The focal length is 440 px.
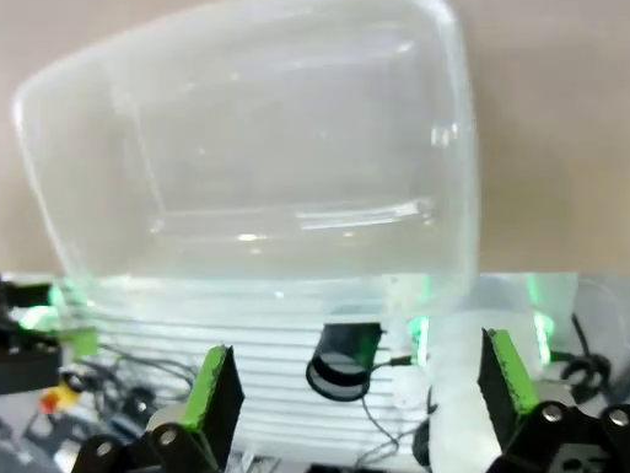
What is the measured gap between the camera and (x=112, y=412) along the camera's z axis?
811 mm

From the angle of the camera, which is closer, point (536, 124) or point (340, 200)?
point (536, 124)

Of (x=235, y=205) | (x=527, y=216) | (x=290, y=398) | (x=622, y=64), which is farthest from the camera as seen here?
(x=290, y=398)

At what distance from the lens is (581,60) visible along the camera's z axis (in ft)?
0.874

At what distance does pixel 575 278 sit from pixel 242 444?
2.146 feet

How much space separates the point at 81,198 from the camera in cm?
36.4

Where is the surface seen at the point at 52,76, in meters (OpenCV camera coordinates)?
(-0.197, -0.119, 0.278)

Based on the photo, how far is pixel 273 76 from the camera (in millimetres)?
333

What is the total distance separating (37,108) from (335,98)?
23.7 cm

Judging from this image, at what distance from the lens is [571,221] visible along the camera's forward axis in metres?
0.318

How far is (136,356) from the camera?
2.442 ft

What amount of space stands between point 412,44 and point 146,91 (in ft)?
0.750

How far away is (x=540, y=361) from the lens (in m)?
0.429

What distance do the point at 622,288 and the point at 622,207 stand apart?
1.237 meters

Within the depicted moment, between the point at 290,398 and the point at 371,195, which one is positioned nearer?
the point at 371,195

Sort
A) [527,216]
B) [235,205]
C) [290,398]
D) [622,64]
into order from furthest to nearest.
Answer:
[290,398], [235,205], [527,216], [622,64]

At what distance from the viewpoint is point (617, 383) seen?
1377 mm

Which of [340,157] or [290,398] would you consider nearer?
[340,157]

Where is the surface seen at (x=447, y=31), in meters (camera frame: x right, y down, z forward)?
(0.093, -0.147, 0.286)

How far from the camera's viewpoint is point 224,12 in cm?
31.9

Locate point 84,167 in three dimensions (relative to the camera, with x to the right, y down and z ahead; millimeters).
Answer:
(-212, -63, 368)

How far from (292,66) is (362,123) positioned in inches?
2.74

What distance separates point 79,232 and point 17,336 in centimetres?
10.8
